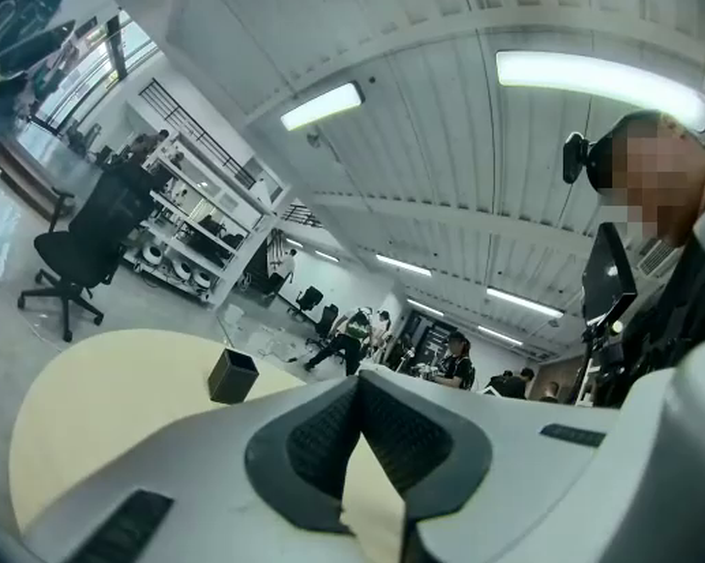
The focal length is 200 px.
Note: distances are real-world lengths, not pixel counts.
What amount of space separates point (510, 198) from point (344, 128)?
199.8 centimetres

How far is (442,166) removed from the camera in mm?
1876

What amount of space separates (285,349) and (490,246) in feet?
12.094

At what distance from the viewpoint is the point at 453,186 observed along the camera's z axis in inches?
79.82

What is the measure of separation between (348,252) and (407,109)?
142.11 inches

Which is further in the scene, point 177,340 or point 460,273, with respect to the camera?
point 460,273

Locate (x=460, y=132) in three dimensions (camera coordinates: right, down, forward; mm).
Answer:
(943, -1288, 1415)

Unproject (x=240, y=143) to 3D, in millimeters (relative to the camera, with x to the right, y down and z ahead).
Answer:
(-4516, -5469, 6649)

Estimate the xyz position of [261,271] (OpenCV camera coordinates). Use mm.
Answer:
(-2655, -260, 5694)

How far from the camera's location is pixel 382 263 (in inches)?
196.94

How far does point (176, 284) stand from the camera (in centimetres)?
243.6

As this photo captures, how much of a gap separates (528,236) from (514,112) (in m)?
1.339

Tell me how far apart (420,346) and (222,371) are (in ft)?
16.601

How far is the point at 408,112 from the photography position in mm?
1486

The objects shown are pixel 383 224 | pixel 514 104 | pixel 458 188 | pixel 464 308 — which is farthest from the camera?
pixel 464 308

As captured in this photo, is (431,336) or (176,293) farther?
(431,336)

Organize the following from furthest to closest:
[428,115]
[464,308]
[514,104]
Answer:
[464,308] → [428,115] → [514,104]

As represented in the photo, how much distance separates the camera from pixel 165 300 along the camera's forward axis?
216.2 centimetres

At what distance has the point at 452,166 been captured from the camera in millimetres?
1804

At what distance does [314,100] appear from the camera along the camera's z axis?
1432 mm

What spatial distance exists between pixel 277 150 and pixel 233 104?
1.080 m

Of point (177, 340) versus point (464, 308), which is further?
point (464, 308)

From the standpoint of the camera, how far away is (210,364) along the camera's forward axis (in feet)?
1.874
